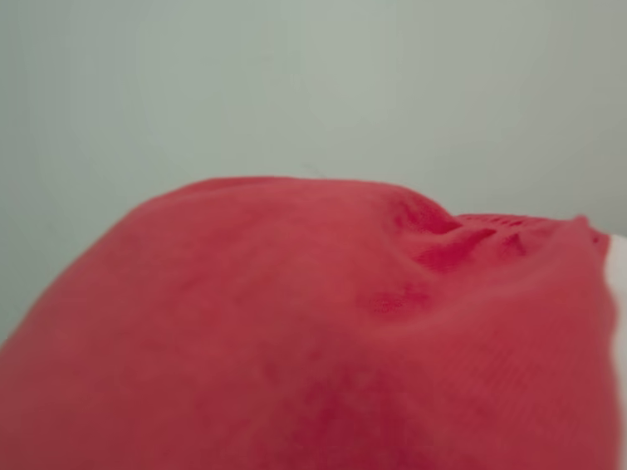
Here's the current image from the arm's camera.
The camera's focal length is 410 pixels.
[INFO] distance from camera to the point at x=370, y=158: 68.5cm.
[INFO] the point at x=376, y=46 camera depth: 62.3cm.
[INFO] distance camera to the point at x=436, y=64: 63.4cm.
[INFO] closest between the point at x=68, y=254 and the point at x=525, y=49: The point at x=525, y=49.
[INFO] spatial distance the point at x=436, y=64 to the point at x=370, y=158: 18.3cm.
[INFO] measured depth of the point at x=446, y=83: 64.4cm.
